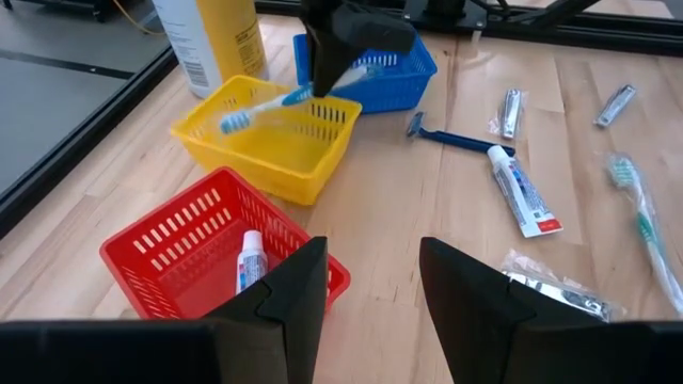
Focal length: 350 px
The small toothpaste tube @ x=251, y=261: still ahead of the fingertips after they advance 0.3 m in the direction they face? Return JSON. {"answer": false}
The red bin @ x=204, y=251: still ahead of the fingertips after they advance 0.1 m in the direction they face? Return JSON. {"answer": true}
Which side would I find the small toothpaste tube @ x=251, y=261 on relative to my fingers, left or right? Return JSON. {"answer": "left"}
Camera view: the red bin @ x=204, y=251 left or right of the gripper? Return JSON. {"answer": "left"}
